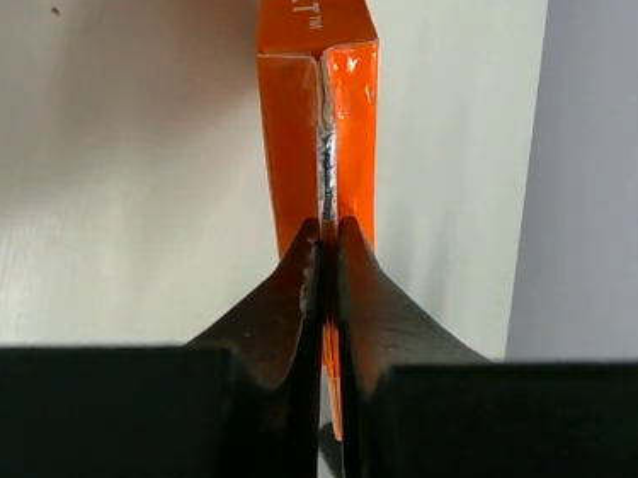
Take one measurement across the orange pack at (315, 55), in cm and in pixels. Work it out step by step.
Actual size ~ 2.3 cm
Edges: (257, 55), (376, 55)
Size in pixels = 376 - 257 = 119 px
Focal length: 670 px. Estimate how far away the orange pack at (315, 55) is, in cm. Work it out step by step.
Depth = focal length * actual size / size in pixels = 670 * 2.3 / 119 = 12.9 cm
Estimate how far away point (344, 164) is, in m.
0.138
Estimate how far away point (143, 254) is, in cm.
26.0
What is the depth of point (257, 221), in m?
0.321
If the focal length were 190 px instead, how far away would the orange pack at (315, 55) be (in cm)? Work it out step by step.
Depth = focal length * actual size / size in pixels = 190 * 2.3 / 119 = 3.7 cm
